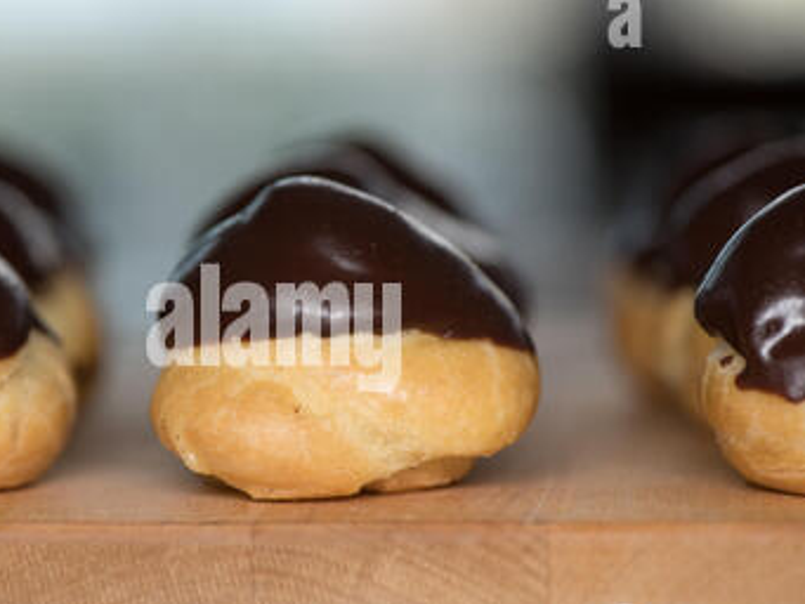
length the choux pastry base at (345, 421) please 6.2 cm.
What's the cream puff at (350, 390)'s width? 6.3 cm.
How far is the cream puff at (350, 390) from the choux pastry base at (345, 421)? 0.5 cm.
